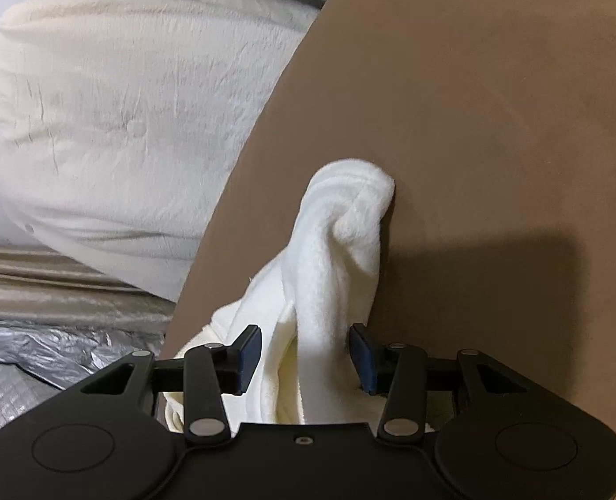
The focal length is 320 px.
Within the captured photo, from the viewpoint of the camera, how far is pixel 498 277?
0.131 metres

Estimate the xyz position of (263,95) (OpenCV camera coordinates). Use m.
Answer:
(-0.077, -0.271, 0.530)

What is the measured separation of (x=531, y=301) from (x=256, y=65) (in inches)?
21.48

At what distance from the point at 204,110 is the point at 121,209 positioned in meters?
0.268

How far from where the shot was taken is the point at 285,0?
515 millimetres

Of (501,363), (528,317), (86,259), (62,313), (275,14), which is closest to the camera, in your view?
(501,363)

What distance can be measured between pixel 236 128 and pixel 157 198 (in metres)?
0.212

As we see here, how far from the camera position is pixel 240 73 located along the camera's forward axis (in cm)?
50.6

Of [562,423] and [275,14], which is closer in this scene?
[562,423]

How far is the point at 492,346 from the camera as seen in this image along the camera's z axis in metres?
0.127

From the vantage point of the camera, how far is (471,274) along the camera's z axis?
144mm

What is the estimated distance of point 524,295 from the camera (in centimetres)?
11.9

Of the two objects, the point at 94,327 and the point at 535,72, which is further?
the point at 94,327

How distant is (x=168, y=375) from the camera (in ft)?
0.284

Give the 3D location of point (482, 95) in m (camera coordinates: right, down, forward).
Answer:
(0.092, -0.083, 0.144)

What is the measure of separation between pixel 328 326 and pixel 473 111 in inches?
5.25

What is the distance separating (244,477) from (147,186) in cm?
65.2

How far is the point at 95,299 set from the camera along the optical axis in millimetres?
1151

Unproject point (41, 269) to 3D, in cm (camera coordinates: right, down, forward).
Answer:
(-113.6, 7.1, 106.8)

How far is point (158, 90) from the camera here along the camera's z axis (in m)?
0.499

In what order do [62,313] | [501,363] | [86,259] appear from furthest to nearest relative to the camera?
[62,313] → [86,259] → [501,363]

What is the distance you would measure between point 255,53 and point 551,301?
1.829 ft
